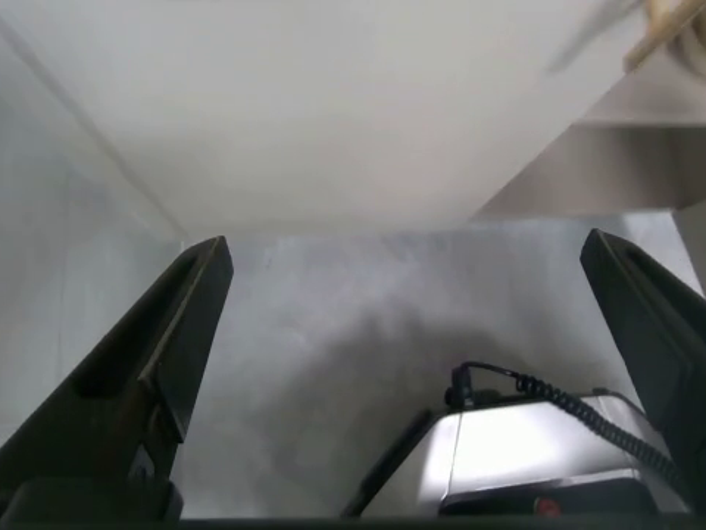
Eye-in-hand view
How far is the surface at <415, 361> from where the picture was taken (mm)? Answer in JSON. Answer: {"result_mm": 774}
Estimate how far from the lens the surface at <421, 198> is. Report lengths in mm. Answer in JSON. Answer: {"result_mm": 553}
I want to know how far the surface at <496, 320> is from the camera. Report lengths in mm. Answer in JSON. Answer: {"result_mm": 802}
Tell me how far into the scene the surface at <580, 84> sits, measured from the camera. Report lengths in mm. Answer in JSON. Answer: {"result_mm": 337}
Camera distance of the surface at <384, 414> (mm)? Answer in JSON. Answer: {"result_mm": 753}
Report the depth value at the surface at <524, 442>. Report lengths in mm. Answer in JSON. Answer: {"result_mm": 537}
